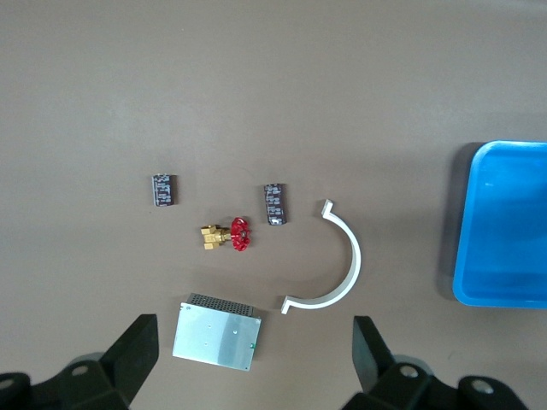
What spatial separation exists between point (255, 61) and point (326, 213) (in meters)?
0.25

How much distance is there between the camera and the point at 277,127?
1.657ft

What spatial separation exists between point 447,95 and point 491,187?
163mm

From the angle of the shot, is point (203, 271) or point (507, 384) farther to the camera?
point (507, 384)

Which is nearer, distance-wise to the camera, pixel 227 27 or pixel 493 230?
pixel 227 27

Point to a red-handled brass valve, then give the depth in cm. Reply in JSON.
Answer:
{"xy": [229, 237], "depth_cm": 51.0}

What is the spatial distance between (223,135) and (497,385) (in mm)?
465

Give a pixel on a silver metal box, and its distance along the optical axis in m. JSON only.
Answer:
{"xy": [216, 332], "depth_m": 0.529}

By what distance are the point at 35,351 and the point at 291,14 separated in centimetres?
69.4

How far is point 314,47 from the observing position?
1.586 feet

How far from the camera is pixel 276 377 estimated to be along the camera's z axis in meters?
0.58

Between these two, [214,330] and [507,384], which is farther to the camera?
[507,384]

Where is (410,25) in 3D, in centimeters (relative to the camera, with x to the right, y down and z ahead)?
(19.6, -26.8, 47.9)

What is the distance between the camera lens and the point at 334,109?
0.50 meters

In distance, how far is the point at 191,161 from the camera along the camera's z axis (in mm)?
514

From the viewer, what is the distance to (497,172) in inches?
20.38

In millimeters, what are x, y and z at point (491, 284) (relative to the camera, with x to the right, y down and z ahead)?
(361, 128, 550)

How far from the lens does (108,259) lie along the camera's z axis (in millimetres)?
542

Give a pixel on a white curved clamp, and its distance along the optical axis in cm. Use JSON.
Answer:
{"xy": [355, 257], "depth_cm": 52.2}

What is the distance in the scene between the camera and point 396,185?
0.52 meters
